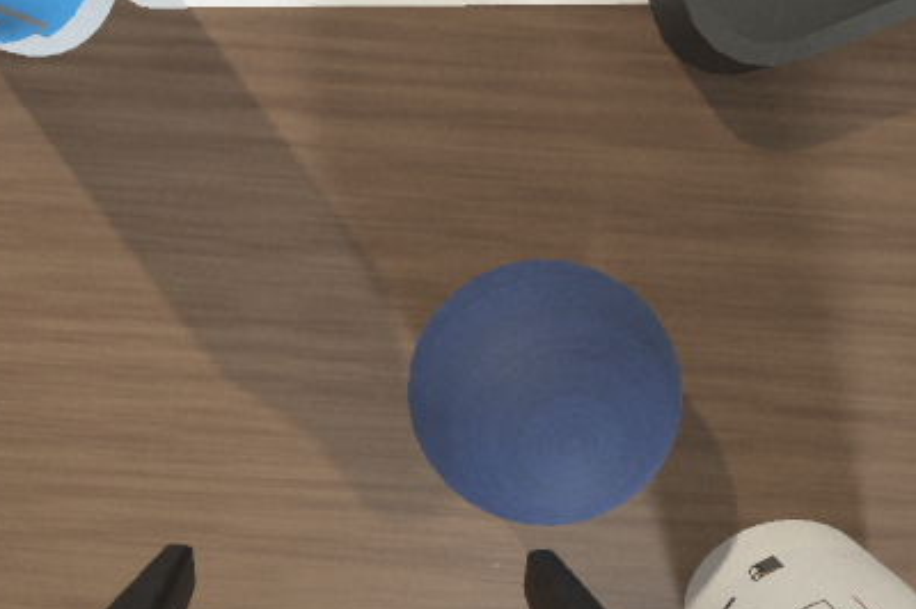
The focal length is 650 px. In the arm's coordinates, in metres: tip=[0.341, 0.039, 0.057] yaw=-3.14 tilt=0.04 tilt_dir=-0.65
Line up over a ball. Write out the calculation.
Ball: at (546, 392)
Going straight down, the gripper lands at: (371, 407)
Gap right in the image ≈ 0.037 m
Gap up in the image ≈ 0.030 m
Image right, in the arm's axes = (cos(yaw), sin(yaw)) = (cos(-3.14), sin(-3.14)) = (-1.000, -0.002)
Image up, in the arm's axes = (-sin(yaw), cos(yaw)) = (0.002, -1.000)
Move = gap right * image right + gap up * image up = 0.037 * (-1.000, -0.002) + 0.030 * (0.002, -1.000) = (-0.037, -0.030) m
New position = tip + move = (0.341, 0.039) + (-0.037, -0.030) = (0.304, 0.009) m
Length of the move = sqrt((-0.037)^2 + (-0.030)^2) = 0.048 m
Lined up already (within 0.02 m)? 0.048 >= 0.02, so no
